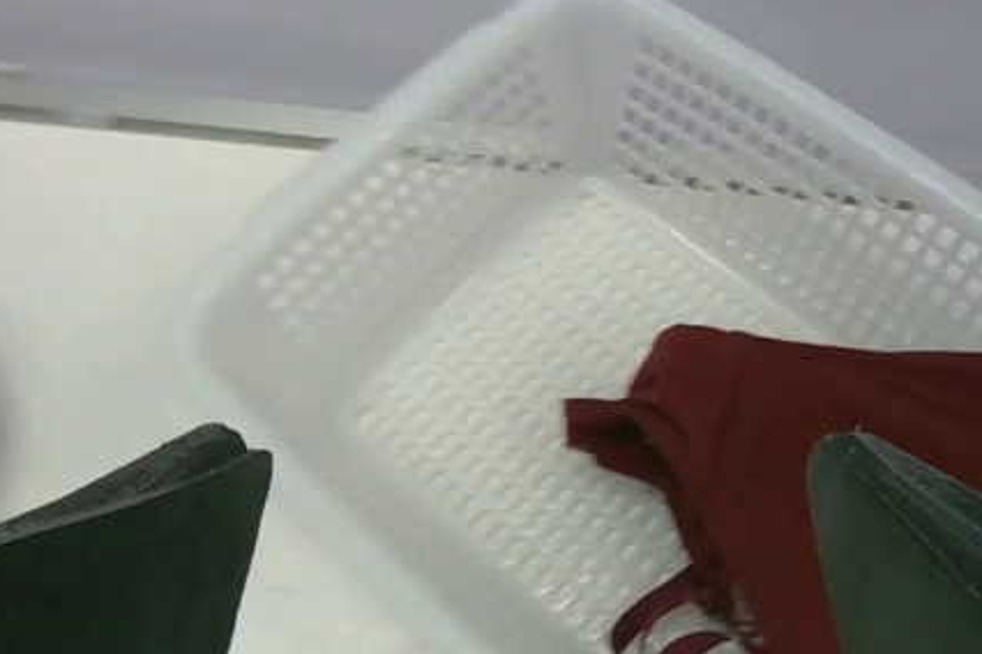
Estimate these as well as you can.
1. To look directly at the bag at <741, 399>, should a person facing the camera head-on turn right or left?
left
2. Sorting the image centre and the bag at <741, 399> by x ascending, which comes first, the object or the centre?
the centre
